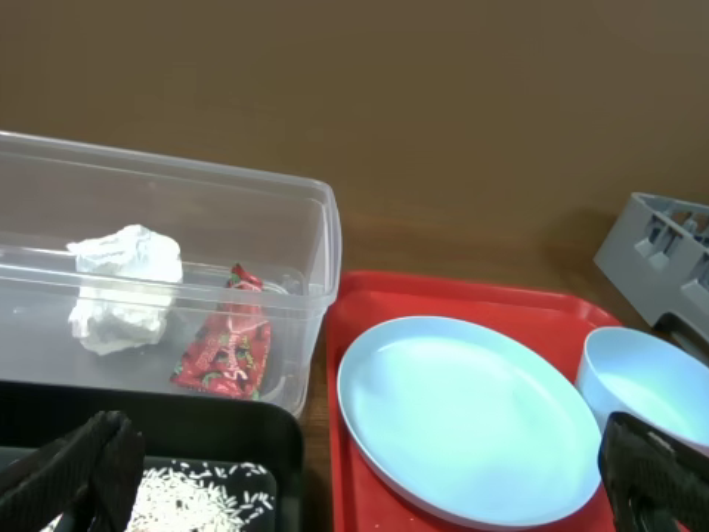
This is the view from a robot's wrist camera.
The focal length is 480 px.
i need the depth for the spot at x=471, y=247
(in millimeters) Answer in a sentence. I'd say 608 millimeters.
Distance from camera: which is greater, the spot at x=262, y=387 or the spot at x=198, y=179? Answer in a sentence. The spot at x=198, y=179 is further away.
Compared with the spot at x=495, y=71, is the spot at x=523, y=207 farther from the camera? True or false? true
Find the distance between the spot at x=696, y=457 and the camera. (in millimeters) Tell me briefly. 69 millimeters from the camera.
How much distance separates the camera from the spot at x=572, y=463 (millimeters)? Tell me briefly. Maybe 311 millimeters.
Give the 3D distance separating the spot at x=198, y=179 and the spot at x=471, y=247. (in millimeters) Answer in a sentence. That's roughly 353 millimeters.
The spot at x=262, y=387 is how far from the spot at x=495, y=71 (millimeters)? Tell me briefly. Close to 448 millimeters.
